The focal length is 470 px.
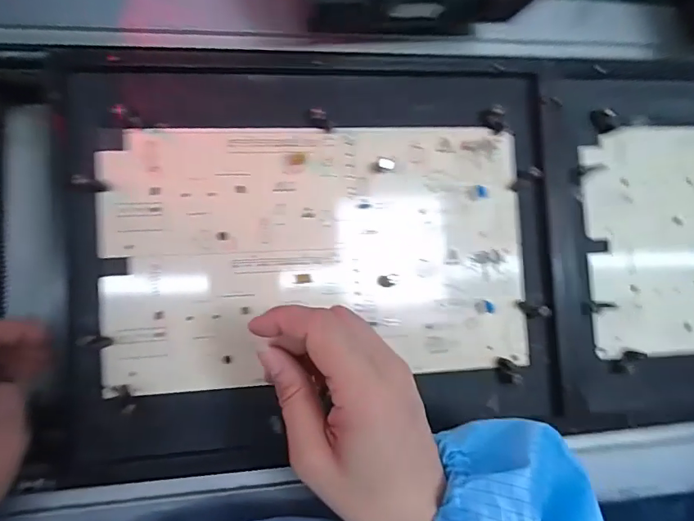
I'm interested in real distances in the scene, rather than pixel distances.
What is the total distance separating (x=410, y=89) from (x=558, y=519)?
0.898 feet

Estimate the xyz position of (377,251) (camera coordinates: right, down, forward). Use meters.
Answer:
(0.020, -0.006, 0.334)

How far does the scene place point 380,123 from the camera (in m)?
0.334

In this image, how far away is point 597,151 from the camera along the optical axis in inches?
14.92

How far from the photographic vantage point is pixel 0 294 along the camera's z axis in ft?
1.082

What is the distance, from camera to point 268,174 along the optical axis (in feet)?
1.027

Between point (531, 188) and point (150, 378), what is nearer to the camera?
point (150, 378)

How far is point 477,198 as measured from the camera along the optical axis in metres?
0.349

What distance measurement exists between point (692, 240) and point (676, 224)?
0.059 feet

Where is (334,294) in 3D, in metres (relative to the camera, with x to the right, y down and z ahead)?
(-0.010, 0.023, 0.323)

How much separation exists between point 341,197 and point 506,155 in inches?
5.10

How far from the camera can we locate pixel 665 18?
0.387 metres

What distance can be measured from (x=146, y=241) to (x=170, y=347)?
71 millimetres

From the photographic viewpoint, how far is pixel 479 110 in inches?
13.93

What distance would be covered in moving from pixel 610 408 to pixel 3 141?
501mm

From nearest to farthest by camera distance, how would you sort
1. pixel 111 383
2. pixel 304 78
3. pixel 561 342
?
pixel 111 383 < pixel 304 78 < pixel 561 342

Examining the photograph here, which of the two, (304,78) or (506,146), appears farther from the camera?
(506,146)

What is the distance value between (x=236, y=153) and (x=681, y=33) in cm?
35.4

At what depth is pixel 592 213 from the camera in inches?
14.86

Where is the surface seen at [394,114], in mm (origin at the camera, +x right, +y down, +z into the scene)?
(32, -103, 335)

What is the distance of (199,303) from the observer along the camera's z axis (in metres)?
0.300

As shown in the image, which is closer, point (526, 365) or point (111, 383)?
point (111, 383)

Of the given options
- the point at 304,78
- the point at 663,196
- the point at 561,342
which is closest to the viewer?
the point at 304,78
